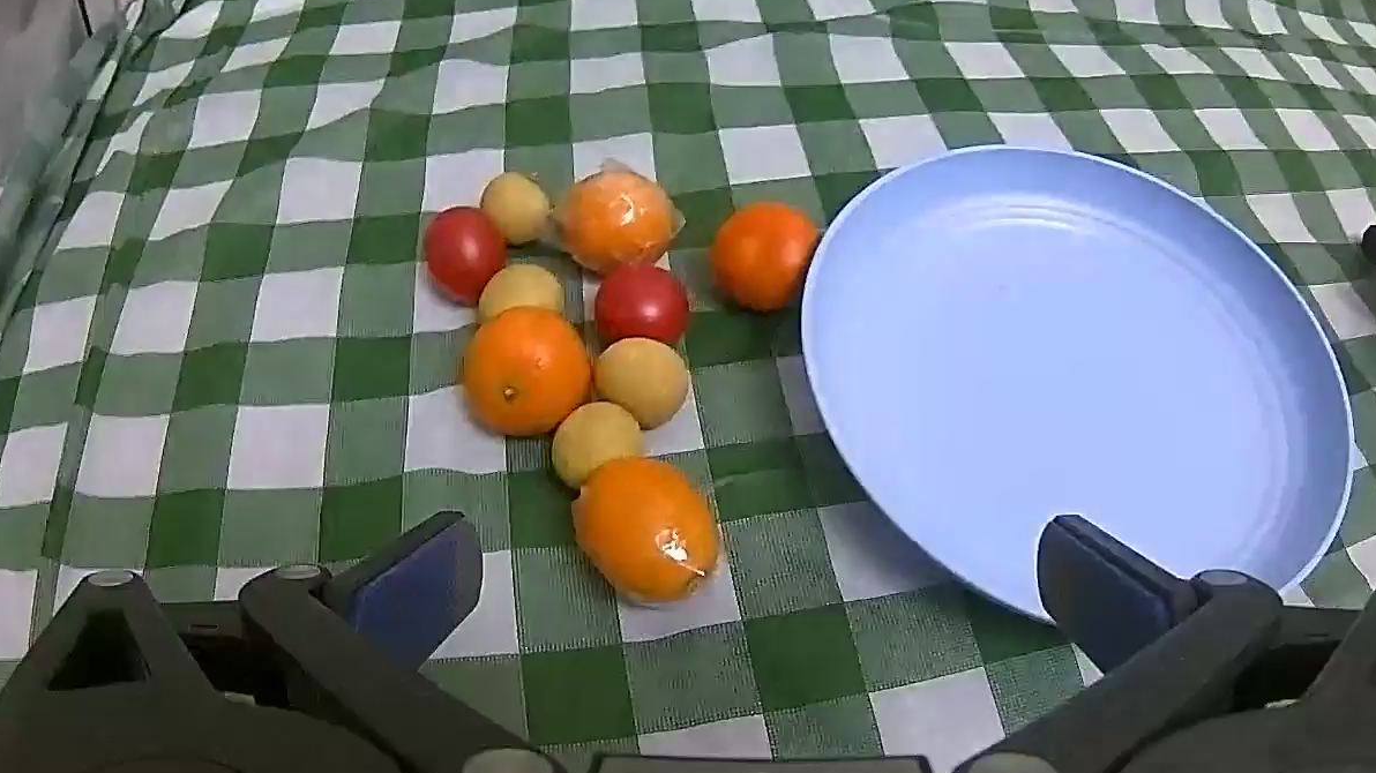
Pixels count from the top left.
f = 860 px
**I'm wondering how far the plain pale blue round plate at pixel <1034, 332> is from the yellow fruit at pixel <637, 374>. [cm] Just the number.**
13.8

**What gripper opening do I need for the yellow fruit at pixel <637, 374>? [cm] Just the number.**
2.9

